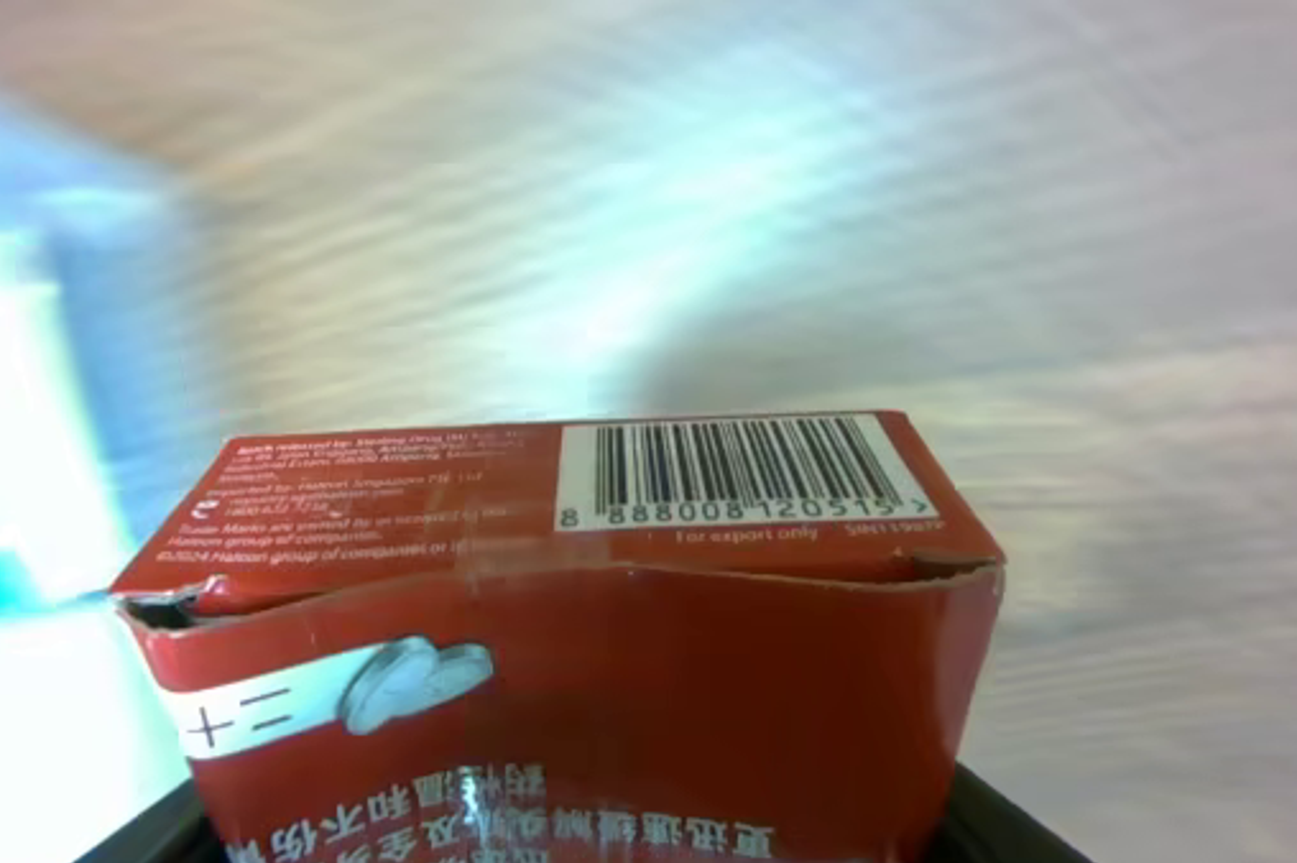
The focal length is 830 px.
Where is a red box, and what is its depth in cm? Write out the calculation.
Pixel: (568, 660)
Edges: (152, 668), (979, 664)
Size in pixels = sqrt((979 - 152)**2 + (668 - 664)**2) = 827 px
True size ~ 6.0 cm
Distance = focal length * true size / size in pixels = 830 * 6.0 / 827 = 6.0 cm
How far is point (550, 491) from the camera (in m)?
0.070
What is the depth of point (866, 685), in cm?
6.0
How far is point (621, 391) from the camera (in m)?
0.254
